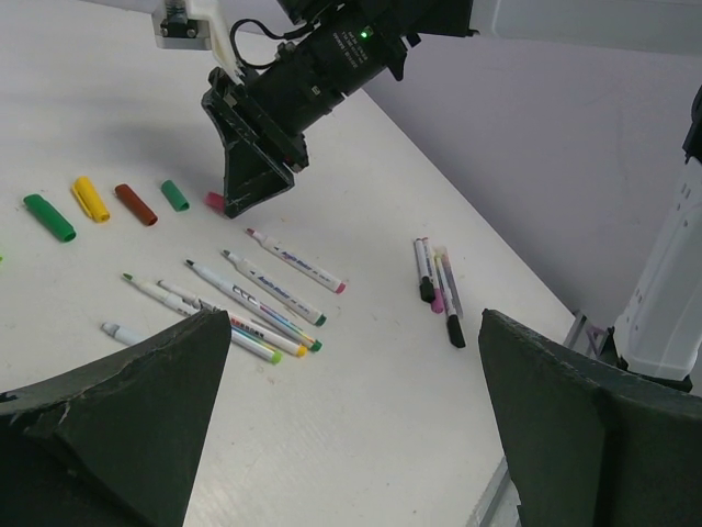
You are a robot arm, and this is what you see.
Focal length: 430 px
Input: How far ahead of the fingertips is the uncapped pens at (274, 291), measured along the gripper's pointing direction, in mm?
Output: Approx. 149 millimeters
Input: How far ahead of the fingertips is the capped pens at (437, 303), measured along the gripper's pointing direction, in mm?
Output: Approx. 215 millimeters
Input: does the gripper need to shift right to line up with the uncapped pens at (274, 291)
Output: No
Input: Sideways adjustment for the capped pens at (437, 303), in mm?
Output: Right 99 millimeters
